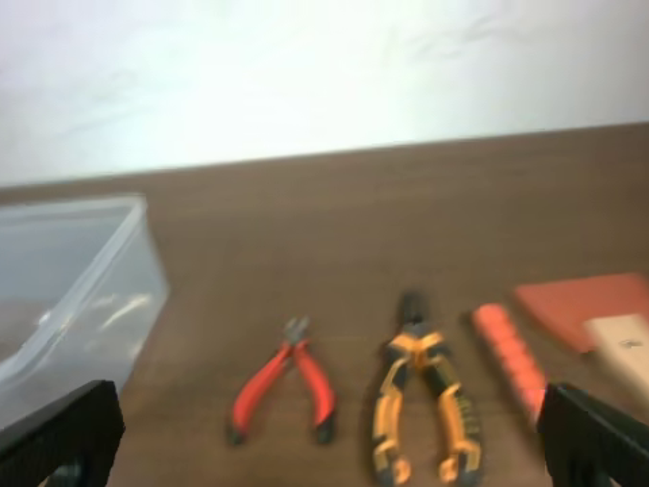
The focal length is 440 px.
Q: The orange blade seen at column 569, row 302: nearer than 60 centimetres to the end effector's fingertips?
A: Yes
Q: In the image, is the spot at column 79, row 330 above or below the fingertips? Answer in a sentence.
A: In the image, the spot at column 79, row 330 is above the fingertips.
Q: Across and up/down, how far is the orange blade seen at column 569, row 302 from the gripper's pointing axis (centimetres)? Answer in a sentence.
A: It's 18.3 centimetres to the right and 10.6 centimetres down.
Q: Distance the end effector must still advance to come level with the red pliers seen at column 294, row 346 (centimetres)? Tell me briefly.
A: Something like 19.9 centimetres.
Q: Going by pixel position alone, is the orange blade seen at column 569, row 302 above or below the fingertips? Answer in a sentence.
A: The orange blade seen at column 569, row 302 appears above the fingertips in the photo.
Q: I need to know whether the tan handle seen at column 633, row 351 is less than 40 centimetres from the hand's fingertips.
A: Yes
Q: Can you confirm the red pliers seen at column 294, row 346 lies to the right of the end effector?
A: No
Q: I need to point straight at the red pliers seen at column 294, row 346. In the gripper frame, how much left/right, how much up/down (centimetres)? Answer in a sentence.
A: The sideways and vertical offset from the gripper's axis to the red pliers seen at column 294, row 346 is 2.5 centimetres to the left and 14.0 centimetres down.
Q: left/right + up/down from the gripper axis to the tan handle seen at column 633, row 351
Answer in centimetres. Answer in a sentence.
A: To center the tan handle seen at column 633, row 351 on the tool axis, the gripper moves 19.6 centimetres to the right and 10.7 centimetres down.
